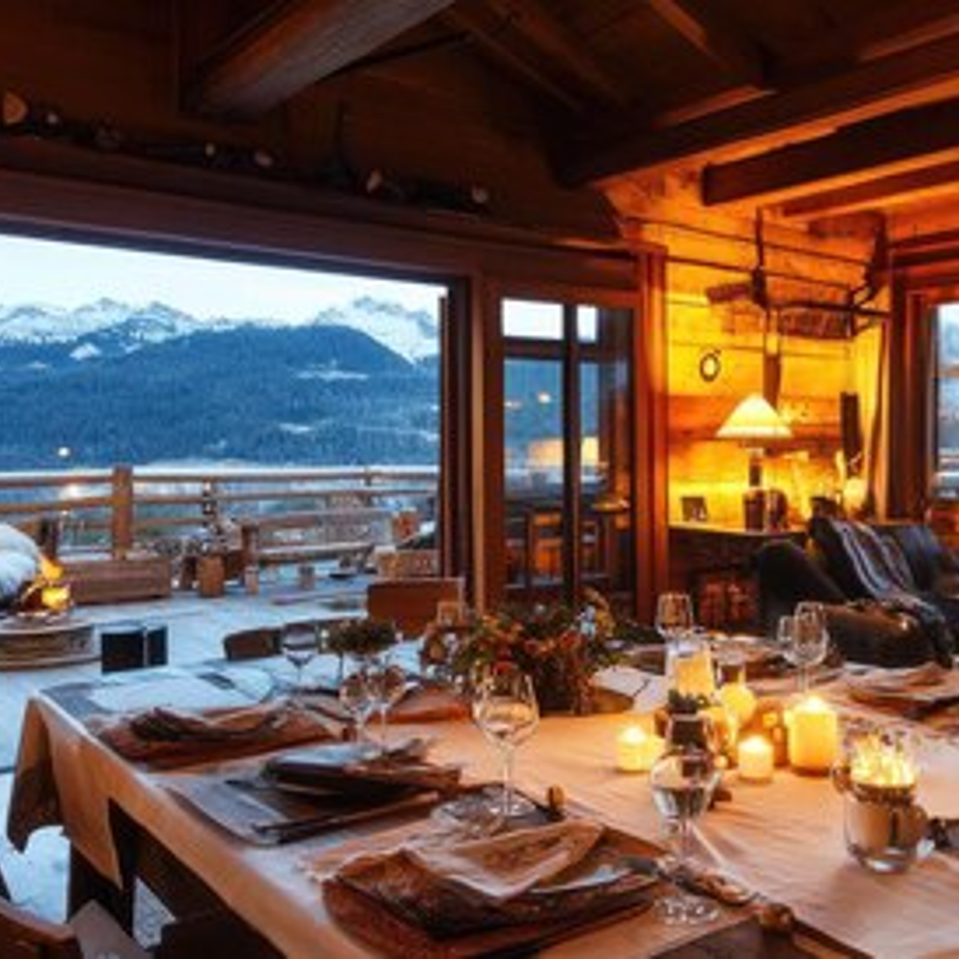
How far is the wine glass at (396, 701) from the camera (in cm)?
177.3
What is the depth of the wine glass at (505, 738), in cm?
152.8
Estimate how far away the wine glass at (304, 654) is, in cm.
219.9
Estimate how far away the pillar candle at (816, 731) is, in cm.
170.3
